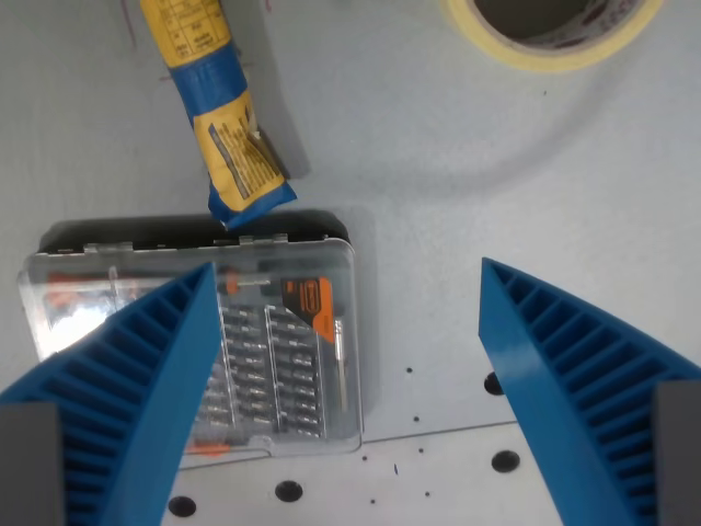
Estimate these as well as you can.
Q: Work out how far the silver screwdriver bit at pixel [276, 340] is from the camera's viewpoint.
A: ~358 millimeters.
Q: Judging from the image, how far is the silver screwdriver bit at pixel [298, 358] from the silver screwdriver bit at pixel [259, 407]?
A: ~40 millimeters.
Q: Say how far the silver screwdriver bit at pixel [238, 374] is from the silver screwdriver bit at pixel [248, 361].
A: ~10 millimeters.
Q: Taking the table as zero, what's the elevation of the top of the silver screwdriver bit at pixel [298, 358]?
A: ~24 millimeters.
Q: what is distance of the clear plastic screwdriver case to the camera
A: ~368 millimeters.
